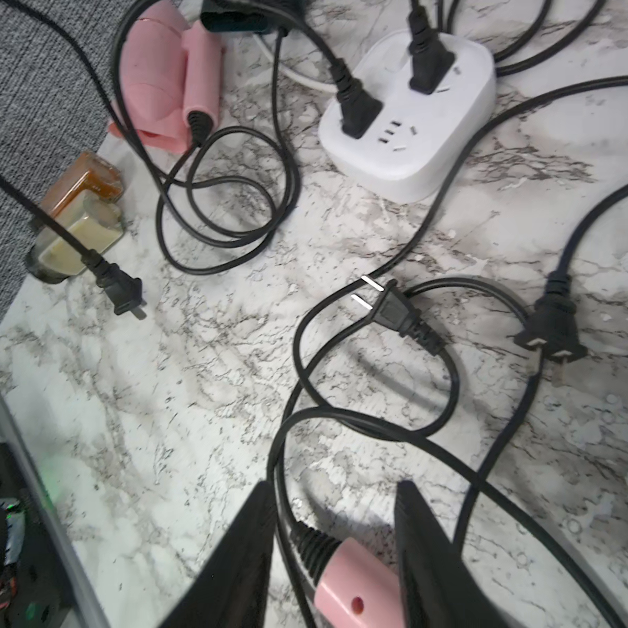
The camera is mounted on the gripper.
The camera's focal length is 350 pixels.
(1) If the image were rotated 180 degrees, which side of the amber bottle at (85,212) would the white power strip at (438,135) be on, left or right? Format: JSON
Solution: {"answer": "left"}
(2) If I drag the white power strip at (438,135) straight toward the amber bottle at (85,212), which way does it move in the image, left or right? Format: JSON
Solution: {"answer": "left"}
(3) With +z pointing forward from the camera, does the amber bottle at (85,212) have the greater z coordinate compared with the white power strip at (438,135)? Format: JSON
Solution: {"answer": "yes"}
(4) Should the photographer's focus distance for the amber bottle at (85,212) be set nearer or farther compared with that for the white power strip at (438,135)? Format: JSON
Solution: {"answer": "farther"}
